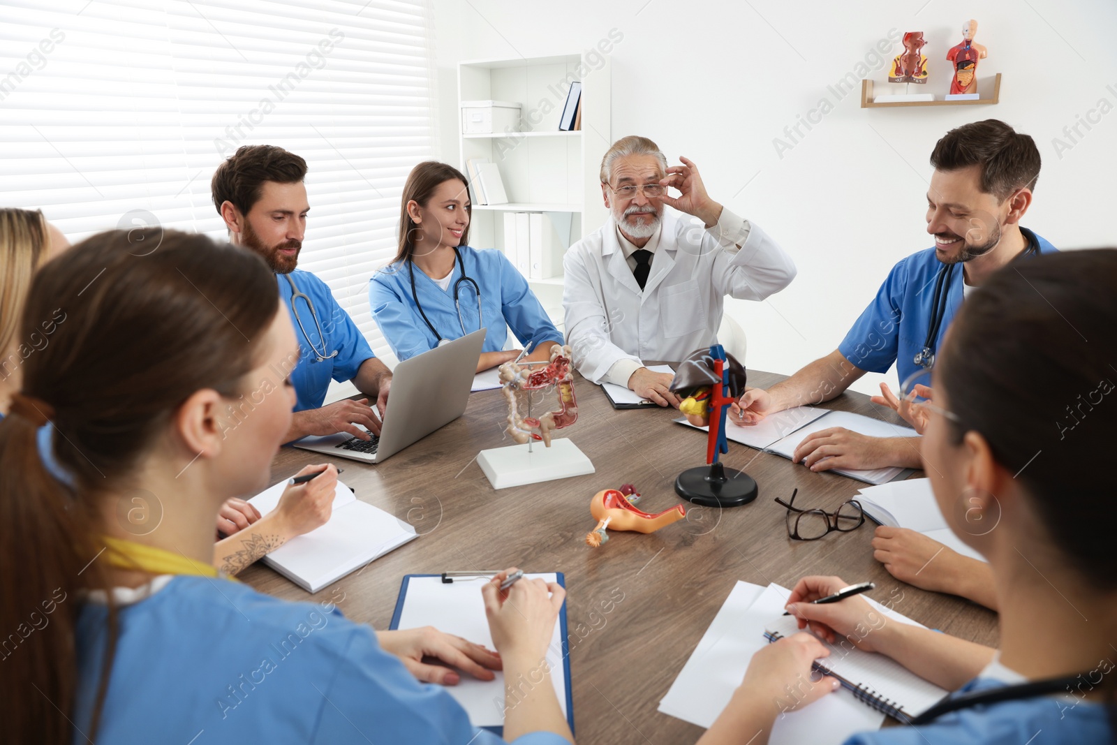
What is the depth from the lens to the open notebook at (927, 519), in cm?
139.4
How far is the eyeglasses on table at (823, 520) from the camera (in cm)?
140.1
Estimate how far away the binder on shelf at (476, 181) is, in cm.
438.3
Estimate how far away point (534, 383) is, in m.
1.658
